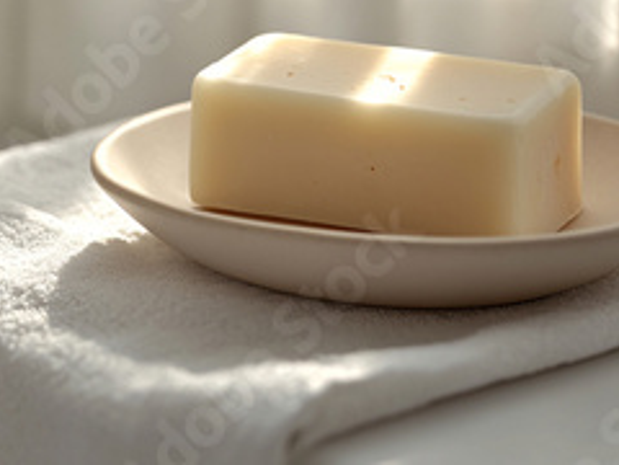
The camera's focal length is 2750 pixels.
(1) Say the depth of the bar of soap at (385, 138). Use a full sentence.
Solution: The bar of soap at (385, 138) lies at roughly 60.3 centimetres from the camera.
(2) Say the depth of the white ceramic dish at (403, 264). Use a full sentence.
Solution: The white ceramic dish at (403, 264) lies at roughly 58.6 centimetres from the camera.
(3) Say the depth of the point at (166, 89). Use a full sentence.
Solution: The point at (166, 89) lies at roughly 86.6 centimetres from the camera.
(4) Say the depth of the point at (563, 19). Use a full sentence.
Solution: The point at (563, 19) lies at roughly 72.8 centimetres from the camera.
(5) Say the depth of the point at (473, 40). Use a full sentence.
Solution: The point at (473, 40) lies at roughly 75.2 centimetres from the camera.
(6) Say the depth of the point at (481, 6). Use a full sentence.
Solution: The point at (481, 6) lies at roughly 75.0 centimetres from the camera.
